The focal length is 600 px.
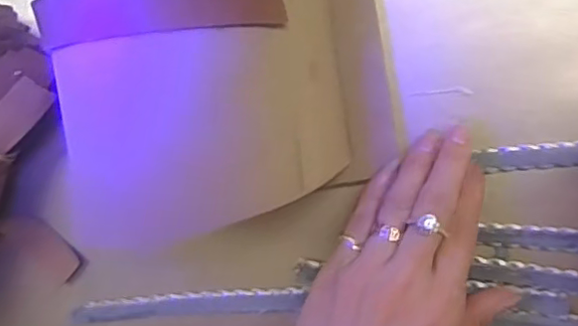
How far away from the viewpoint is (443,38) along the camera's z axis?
0.973 ft

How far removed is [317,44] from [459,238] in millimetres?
111

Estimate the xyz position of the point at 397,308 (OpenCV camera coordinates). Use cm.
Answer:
(4.8, 6.1, 26.3)

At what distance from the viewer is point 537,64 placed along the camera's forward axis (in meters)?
0.29

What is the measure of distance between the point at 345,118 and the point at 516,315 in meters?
0.14

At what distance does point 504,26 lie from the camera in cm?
29.2

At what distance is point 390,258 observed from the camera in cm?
27.1

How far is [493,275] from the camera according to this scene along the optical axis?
314 millimetres

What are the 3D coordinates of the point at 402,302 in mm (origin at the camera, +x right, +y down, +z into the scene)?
(50, 59, 263)

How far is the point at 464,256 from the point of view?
275 mm

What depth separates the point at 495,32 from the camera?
0.29 m

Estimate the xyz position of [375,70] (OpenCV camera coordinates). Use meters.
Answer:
(0.045, -0.048, 0.302)

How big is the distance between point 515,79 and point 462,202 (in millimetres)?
71

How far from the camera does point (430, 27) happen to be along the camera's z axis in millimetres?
296

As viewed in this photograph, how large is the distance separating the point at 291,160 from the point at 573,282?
16.6 centimetres

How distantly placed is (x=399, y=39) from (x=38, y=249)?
227 millimetres

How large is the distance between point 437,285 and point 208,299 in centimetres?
13.6

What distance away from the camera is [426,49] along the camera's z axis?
0.977 feet
